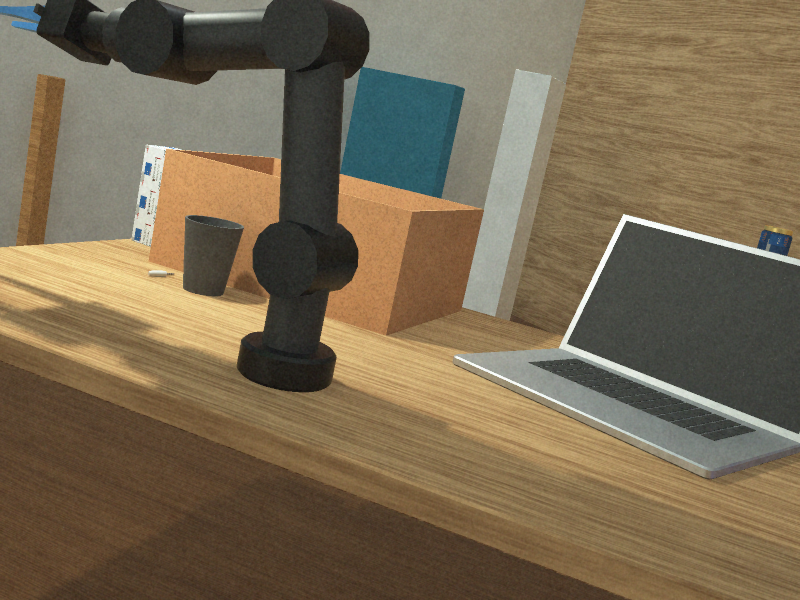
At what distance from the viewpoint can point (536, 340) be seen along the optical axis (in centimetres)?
138.3

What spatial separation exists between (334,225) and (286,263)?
6.4cm

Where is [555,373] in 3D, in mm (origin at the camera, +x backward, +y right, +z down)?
(-1150, 197, 93)

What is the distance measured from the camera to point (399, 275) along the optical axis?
1199 millimetres

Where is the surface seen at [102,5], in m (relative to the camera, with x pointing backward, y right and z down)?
(-3.728, -1.224, -1.211)

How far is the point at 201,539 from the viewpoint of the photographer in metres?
1.999

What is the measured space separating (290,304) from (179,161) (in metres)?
0.510

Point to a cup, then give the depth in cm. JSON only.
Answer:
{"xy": [209, 253], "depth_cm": 120.1}

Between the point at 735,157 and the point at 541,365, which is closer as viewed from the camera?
the point at 541,365

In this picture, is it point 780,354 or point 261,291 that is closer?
point 780,354

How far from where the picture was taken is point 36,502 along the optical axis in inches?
78.97

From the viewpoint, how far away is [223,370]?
3.031ft

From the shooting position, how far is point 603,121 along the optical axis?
483.2cm

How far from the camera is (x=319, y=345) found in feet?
3.151

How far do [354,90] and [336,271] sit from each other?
3.663m

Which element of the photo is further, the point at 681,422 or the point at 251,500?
the point at 251,500

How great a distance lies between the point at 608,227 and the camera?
4.751m

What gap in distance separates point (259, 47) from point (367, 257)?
388mm
